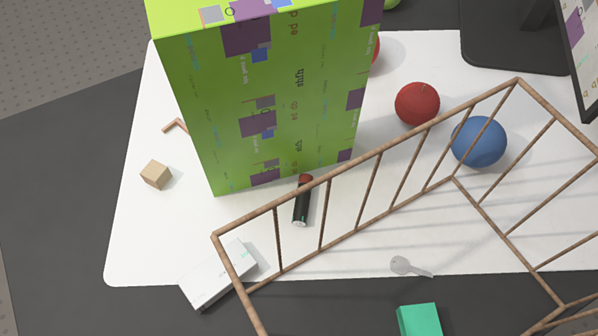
Distance, the cube near (x=156, y=175) to the ball near (x=485, y=145)?

The cube near (x=156, y=175) and the ball near (x=485, y=145) are 0.400 meters apart.

I want the one farther from the camera, the surface at (x=560, y=333) or the battery near (x=302, y=202).

Of the two, the surface at (x=560, y=333) and the battery near (x=302, y=202), the farther is the surface at (x=560, y=333).

How far off is the box near (x=215, y=277) from the surface at (x=354, y=327)?

The real-world distance between the surface at (x=354, y=327) and the box near (x=215, y=277) is approximately 0.160 meters.

Is the ball near (x=485, y=145) more distant from the camera than 0.4 meters? (yes/no)

yes

Check which of the surface at (x=257, y=57) and the cube near (x=156, y=175) is farther from the camera.

When the surface at (x=257, y=57) and the cube near (x=156, y=175) are compared by camera distance, the farther is the cube near (x=156, y=175).

What's the spatial distance between the battery near (x=302, y=202) and the surface at (x=560, y=333)?

The 3D distance between the battery near (x=302, y=202) and the surface at (x=560, y=333) comes to 1.118 meters.

quick q: the surface at (x=512, y=64) under 1 meter from the cam? (yes/no)

yes

Depth to the box near (x=215, y=277), please.

The camera is separated from the box near (x=215, y=277) by 0.457 meters.

